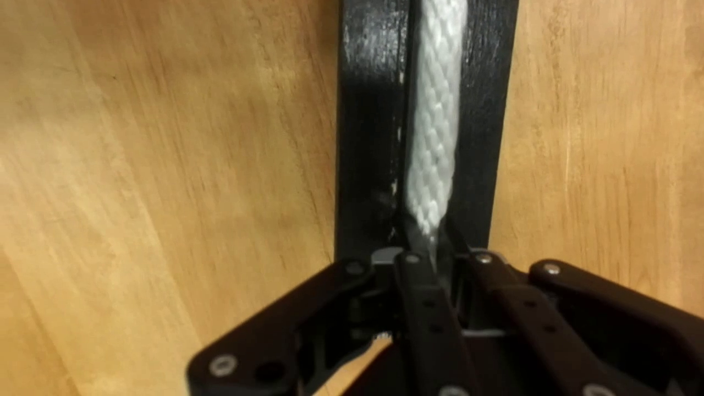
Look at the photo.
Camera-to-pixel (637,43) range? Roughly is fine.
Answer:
I'd estimate 217 mm.
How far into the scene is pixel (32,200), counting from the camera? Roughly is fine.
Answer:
Close to 206 mm.
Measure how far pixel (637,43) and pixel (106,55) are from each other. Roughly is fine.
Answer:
272 mm
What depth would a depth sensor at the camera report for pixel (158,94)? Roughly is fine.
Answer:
199 mm from the camera.
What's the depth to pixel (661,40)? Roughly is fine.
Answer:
Around 218 mm.
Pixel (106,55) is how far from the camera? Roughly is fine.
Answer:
It's 192 mm away.
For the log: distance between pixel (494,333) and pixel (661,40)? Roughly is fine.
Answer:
Roughly 215 mm in a straight line.
